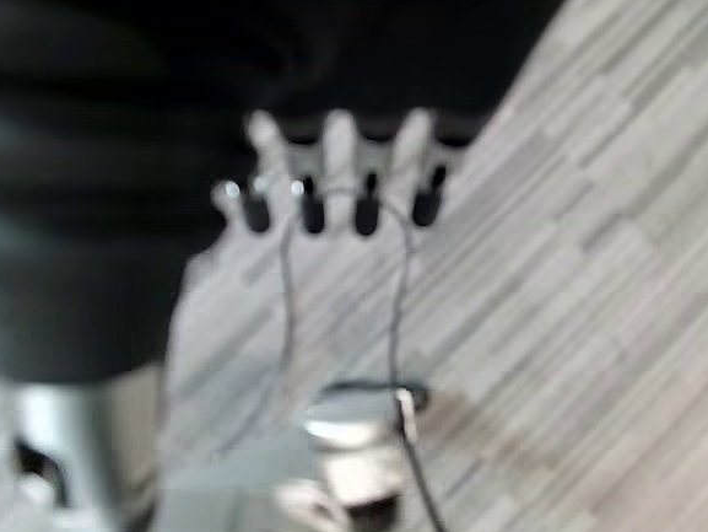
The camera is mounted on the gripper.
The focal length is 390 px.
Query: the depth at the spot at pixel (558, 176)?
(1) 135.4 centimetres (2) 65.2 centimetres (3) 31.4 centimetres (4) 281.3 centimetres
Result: (2) 65.2 centimetres
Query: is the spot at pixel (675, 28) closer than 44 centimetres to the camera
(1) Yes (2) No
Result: (2) No
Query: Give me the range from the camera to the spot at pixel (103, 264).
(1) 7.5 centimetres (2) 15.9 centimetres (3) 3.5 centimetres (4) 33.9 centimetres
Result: (1) 7.5 centimetres
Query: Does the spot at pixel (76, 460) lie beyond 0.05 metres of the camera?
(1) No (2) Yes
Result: (2) Yes
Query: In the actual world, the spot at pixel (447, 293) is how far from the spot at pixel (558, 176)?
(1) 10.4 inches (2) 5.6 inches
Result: (1) 10.4 inches
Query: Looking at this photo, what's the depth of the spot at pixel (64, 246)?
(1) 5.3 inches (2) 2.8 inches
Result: (2) 2.8 inches
